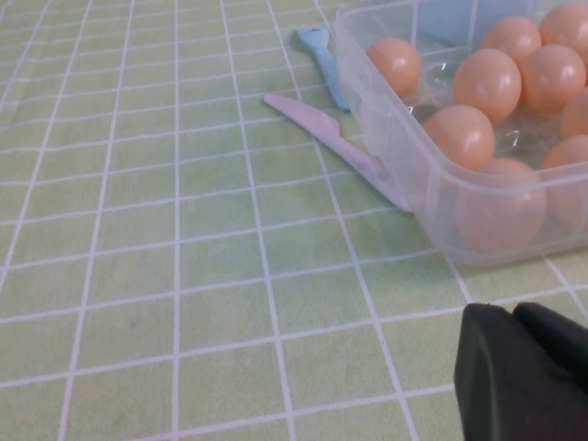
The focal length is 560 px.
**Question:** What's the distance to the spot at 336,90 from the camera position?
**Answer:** Around 16.9 in.

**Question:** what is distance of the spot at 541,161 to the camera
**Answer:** Around 13.4 in.

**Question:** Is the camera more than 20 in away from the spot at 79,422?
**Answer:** No.

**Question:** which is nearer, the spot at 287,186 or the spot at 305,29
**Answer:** The spot at 287,186.

